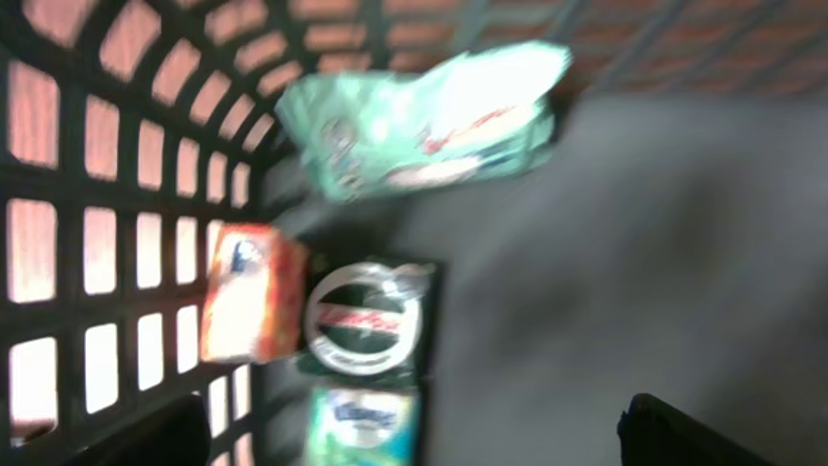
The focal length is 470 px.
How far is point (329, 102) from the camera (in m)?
0.189
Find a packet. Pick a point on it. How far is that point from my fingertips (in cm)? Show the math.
Where the fingertips would meet: at (407, 422), depth ≈ 9.5 cm
Packet: at (254, 300), depth ≈ 17.8 cm
Ahead = object depth - fingertip depth = 17.8 - 9.5 = 8.3 cm
Right of the fingertips ≈ -6.0 cm
Down from the fingertips ≈ -1.7 cm
Straight-line distance = √(ahead² + right² + down²) = √(8.3² + (-6.0)² + (-1.7)²) = 10.4 cm
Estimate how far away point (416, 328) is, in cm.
22.8
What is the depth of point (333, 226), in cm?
24.9
